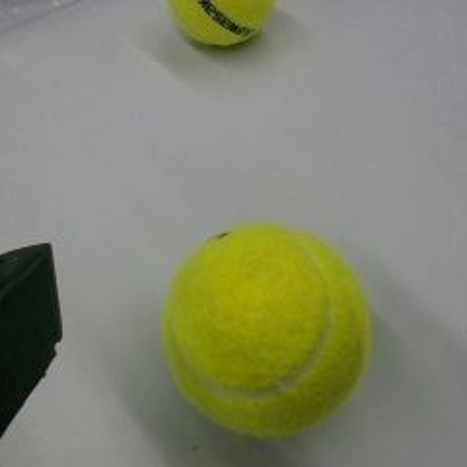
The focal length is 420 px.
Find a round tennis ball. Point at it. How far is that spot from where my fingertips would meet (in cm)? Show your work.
Where the fingertips would meet: pixel (260, 257), depth: about 11.2 cm
Round tennis ball: pixel (265, 320), depth: about 10.6 cm
Forward = object depth - fingertip depth = 10.6 - 11.2 = -0.6 cm
Right of the fingertips: about 0.1 cm
Down from the fingertips: about 1.5 cm
Distance = sqrt(forward^2 + right^2 + down^2) = sqrt((-0.6)^2 + 0.1^2 + 1.5^2) = 1.6 cm
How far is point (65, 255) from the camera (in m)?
0.192
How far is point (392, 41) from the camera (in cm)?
27.3
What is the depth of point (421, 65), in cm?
26.1
